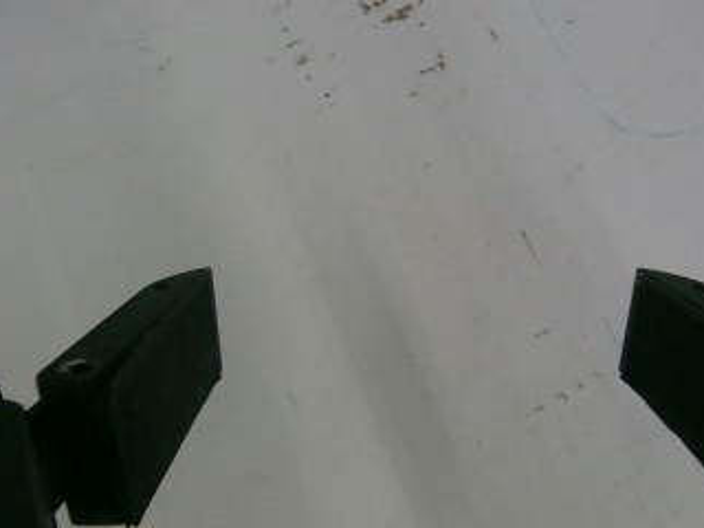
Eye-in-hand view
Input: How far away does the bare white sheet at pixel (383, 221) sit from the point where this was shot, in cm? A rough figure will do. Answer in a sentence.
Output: It's roughly 22 cm from the lens.
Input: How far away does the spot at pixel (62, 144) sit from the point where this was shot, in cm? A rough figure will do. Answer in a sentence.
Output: It's roughly 23 cm from the lens.
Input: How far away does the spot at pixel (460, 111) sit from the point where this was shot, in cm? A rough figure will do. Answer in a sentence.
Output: It's roughly 23 cm from the lens.
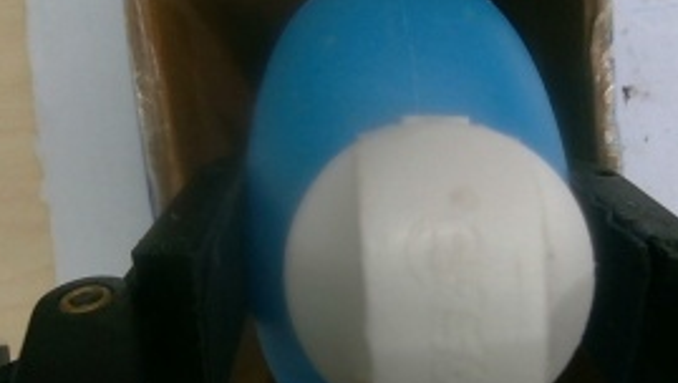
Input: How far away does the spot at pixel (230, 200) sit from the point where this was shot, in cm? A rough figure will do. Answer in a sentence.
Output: It's roughly 9 cm from the lens.
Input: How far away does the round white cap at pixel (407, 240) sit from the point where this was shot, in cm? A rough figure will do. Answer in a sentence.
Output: It's roughly 6 cm from the lens.
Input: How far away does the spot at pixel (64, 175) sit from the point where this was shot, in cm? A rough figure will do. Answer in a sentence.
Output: It's roughly 30 cm from the lens.
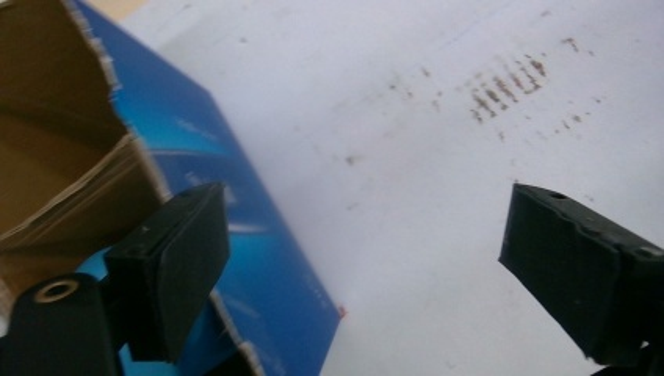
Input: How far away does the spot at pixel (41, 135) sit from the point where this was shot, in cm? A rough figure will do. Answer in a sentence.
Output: It's roughly 23 cm from the lens.
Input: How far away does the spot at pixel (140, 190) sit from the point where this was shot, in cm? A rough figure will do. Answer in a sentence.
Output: It's roughly 19 cm from the lens.
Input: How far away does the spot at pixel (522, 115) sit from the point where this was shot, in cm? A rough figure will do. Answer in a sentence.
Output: It's roughly 29 cm from the lens.
